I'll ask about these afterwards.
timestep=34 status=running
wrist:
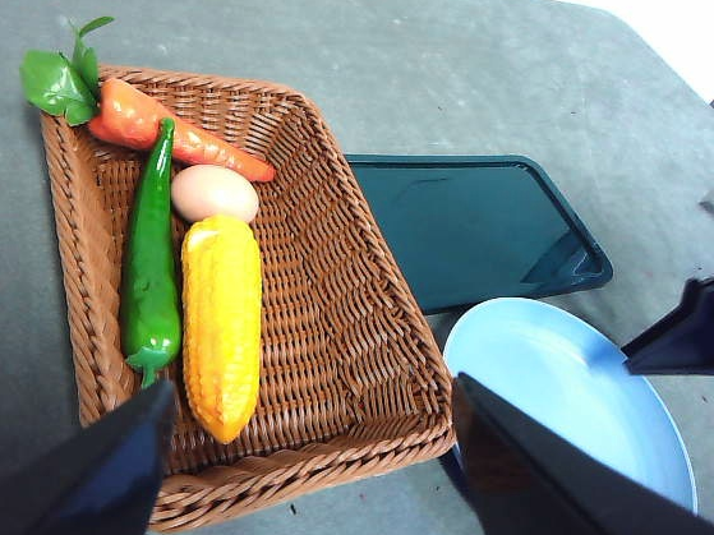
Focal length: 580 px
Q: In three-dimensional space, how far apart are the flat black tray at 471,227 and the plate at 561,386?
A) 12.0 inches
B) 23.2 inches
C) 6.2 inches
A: C
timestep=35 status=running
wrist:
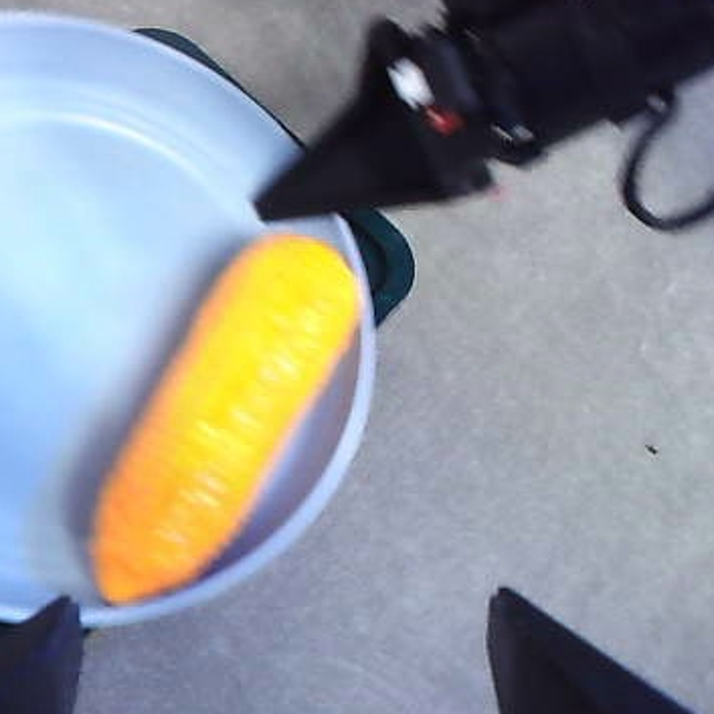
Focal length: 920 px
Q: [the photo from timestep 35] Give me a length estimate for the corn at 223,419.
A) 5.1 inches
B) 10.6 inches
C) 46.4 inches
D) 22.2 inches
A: A
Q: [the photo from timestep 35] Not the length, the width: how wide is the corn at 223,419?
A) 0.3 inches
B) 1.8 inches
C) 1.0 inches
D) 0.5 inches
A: B
